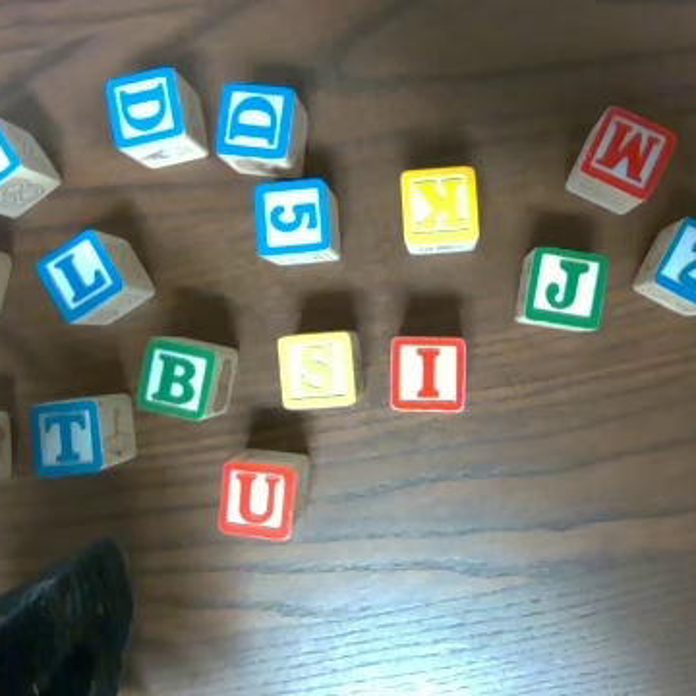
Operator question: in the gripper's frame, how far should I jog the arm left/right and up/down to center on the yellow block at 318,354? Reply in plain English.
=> To center the yellow block at 318,354 on the tool axis, the gripper moves 3.6 cm left and 3.9 cm down.
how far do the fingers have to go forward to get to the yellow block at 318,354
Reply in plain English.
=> The yellow block at 318,354 lies ahead of the gripper tips, along the gripper axis, by 16.0 cm.
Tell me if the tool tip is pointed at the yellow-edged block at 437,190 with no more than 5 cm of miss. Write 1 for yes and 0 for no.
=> 1
